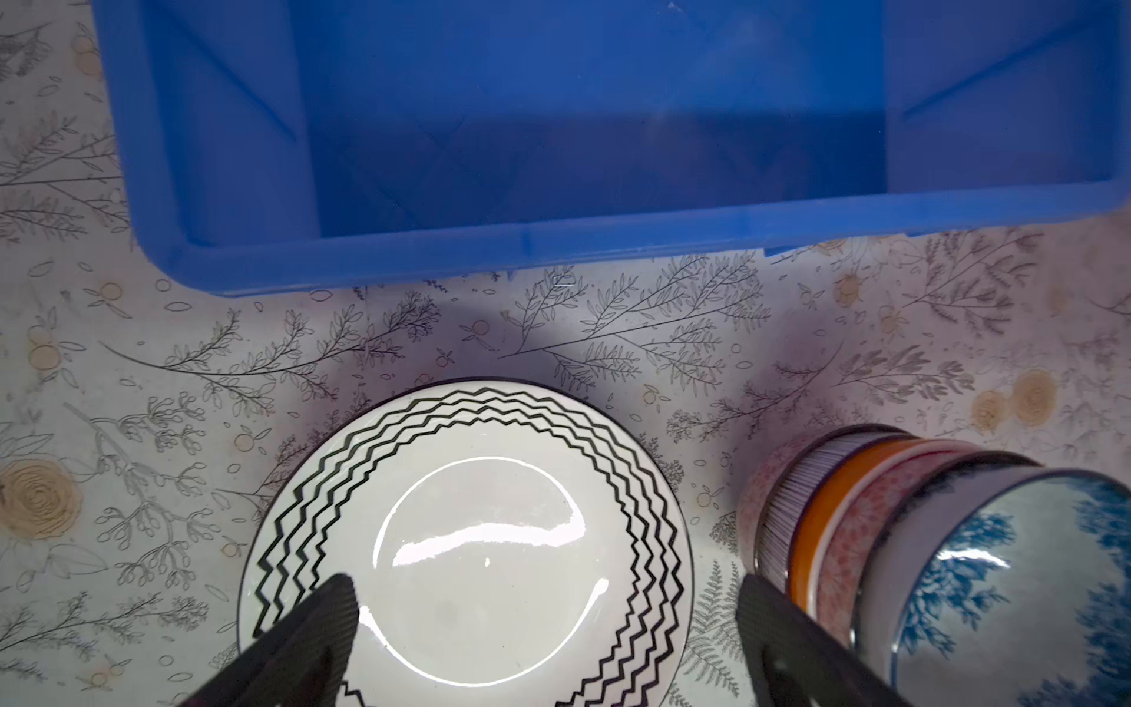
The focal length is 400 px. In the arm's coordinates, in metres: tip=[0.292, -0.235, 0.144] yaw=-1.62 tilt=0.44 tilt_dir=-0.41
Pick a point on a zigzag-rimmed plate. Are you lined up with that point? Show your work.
Zigzag-rimmed plate: at (492, 511)
Going straight down, the gripper lands at: (509, 460)
Gap right in the image ~ -0.009 m
Gap up in the image ~ -0.026 m
Image right, in the arm's axes = (cos(yaw), sin(yaw)) = (cos(-1.62), sin(-1.62)) = (-0.049, -0.999)
Image up, in the arm's axes = (-sin(yaw), cos(yaw)) = (0.999, -0.049)
Move = gap right * image right + gap up * image up = -0.009 * (-0.049, -0.999) + (-0.026) * (0.999, -0.049) = (-0.026, 0.010) m
Goal = tip + move = (0.292, -0.235) + (-0.026, 0.010) = (0.266, -0.225) m
Distance to move = sqrt((-0.026)**2 + 0.010**2) = 0.028 m
Lined up (within 0.02 m)? 0.028 >= 0.02, so no
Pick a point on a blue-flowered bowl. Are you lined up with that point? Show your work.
Blue-flowered bowl: at (1015, 627)
Going straight down, the gripper lands at: (509, 460)
Gap right in the image ~ 0.221 m
Gap up in the image ~ -0.060 m
Image right, in the arm's axes = (cos(yaw), sin(yaw)) = (cos(-1.62), sin(-1.62)) = (-0.049, -0.999)
Image up, in the arm's axes = (-sin(yaw), cos(yaw)) = (0.999, -0.049)
Move = gap right * image right + gap up * image up = 0.221 * (-0.049, -0.999) + (-0.060) * (0.999, -0.049) = (-0.071, -0.218) m
Goal = tip + move = (0.292, -0.235) + (-0.071, -0.218) = (0.221, -0.453) m
Distance to move = sqrt((-0.071)**2 + (-0.218)**2) = 0.229 m
Lined up (within 0.02 m)? 0.229 >= 0.02, so no
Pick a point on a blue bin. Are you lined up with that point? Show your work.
Blue bin: at (347, 141)
Going straight down, the gripper lands at: (509, 460)
Gap right in the image ~ -0.079 m
Gap up in the image ~ 0.152 m
Image right, in the arm's axes = (cos(yaw), sin(yaw)) = (cos(-1.62), sin(-1.62)) = (-0.049, -0.999)
Image up, in the arm's axes = (-sin(yaw), cos(yaw)) = (0.999, -0.049)
Move = gap right * image right + gap up * image up = -0.079 * (-0.049, -0.999) + 0.152 * (0.999, -0.049) = (0.156, 0.071) m
Goal = tip + move = (0.292, -0.235) + (0.156, 0.071) = (0.448, -0.164) m
Distance to move = sqrt(0.156**2 + 0.071**2) = 0.171 m
Lined up (within 0.02 m)? 0.171 >= 0.02, so no
